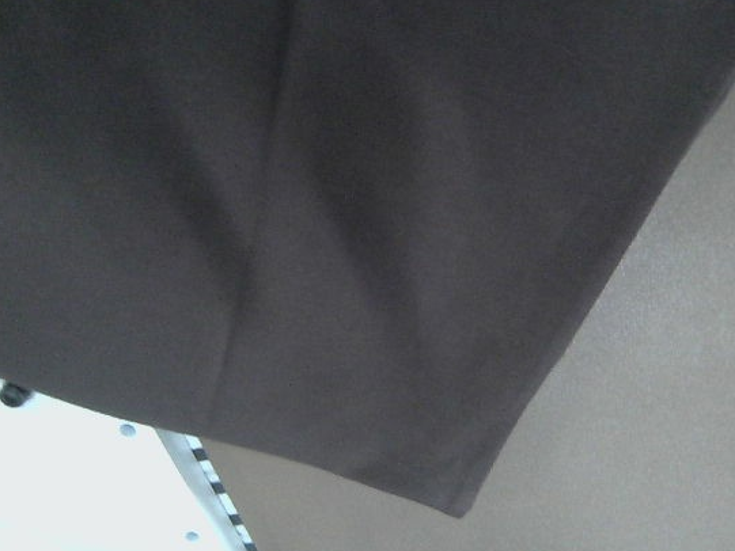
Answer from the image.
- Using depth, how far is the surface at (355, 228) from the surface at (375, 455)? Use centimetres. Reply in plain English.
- The Euclidean distance from the surface at (355, 228) to the surface at (375, 455) measures 9.6 centimetres.
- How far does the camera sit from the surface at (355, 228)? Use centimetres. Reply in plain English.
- From the viewpoint of this photo, the surface at (355, 228) is 21.1 centimetres away.
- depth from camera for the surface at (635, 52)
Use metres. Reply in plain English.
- The range from the camera to the surface at (635, 52) is 0.183 metres.
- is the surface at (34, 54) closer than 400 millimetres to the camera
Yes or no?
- yes
